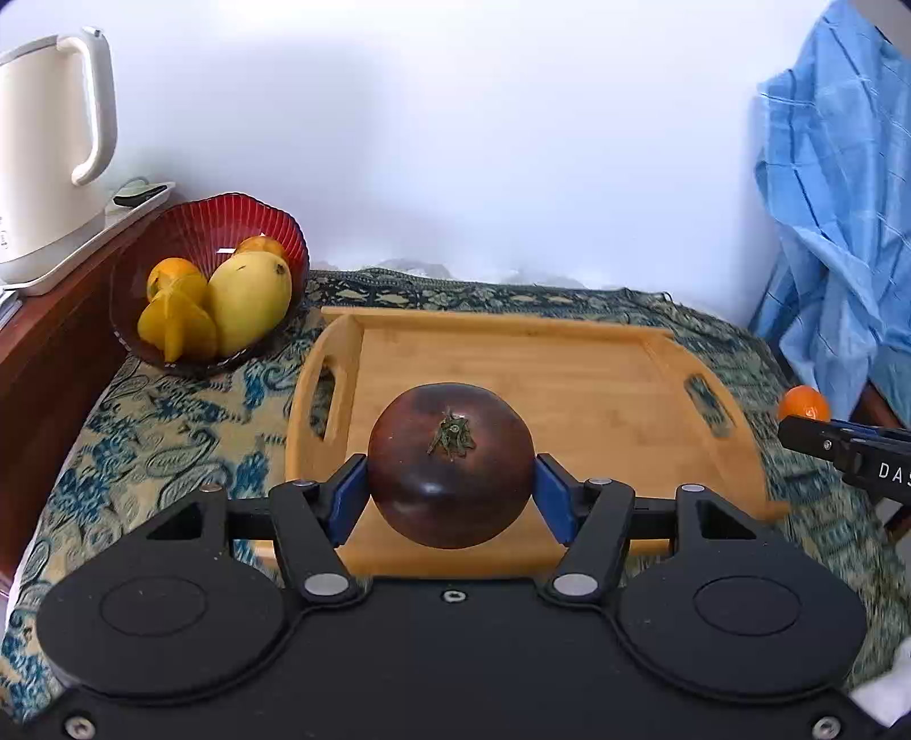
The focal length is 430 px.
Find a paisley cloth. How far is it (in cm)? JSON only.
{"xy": [159, 435], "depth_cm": 28.6}
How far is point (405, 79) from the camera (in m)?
0.450
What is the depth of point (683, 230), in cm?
58.9
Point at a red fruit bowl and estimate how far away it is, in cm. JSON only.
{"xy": [200, 232], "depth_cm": 40.3}
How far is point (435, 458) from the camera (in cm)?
13.2
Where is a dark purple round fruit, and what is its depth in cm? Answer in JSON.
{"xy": [450, 456], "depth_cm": 13.2}
